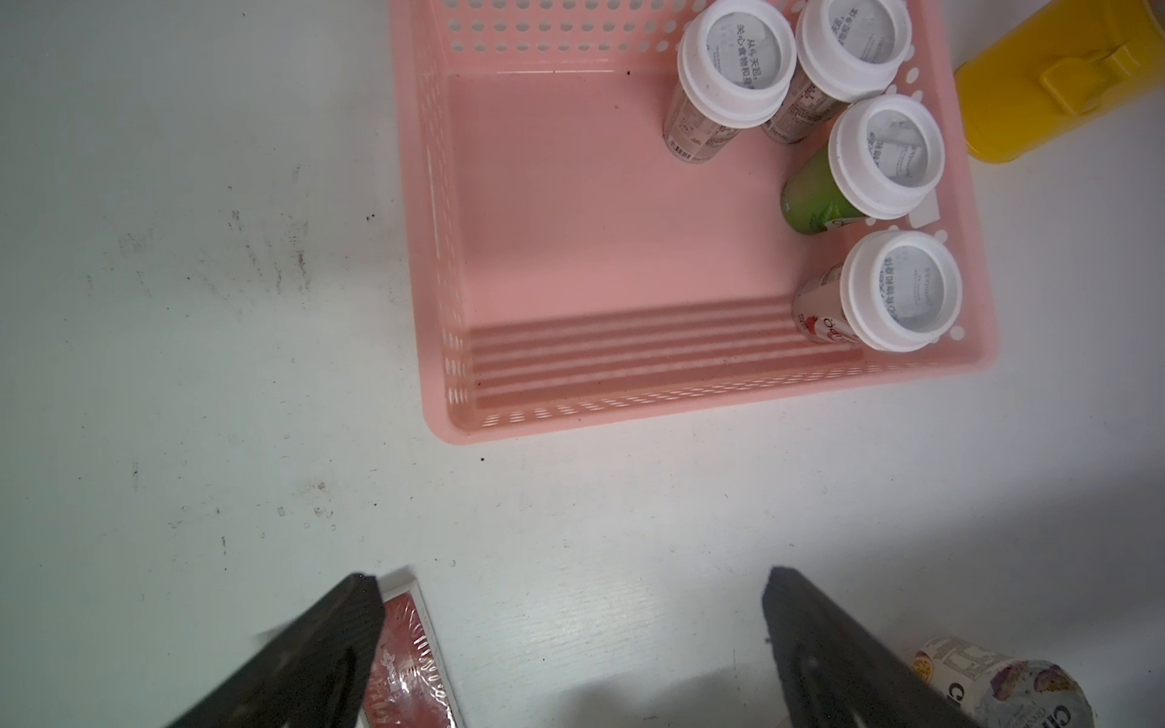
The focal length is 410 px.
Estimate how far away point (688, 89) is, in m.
0.249
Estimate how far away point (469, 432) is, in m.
0.203
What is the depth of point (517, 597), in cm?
27.8
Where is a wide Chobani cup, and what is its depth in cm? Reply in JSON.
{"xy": [1013, 693], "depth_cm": 26.0}
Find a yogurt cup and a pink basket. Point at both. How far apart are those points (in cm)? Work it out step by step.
Yogurt cup: at (883, 301), depth ≈ 24.6 cm
Pink basket: at (608, 266), depth ≈ 30.3 cm
Difference in the image plane ≈ 16.5 cm
Depth difference = 30.3 - 24.6 = 5.7 cm
Distance = sqrt(difference in the image plane^2 + depth difference^2) = sqrt(16.5^2 + 5.7^2) = 17.5 cm
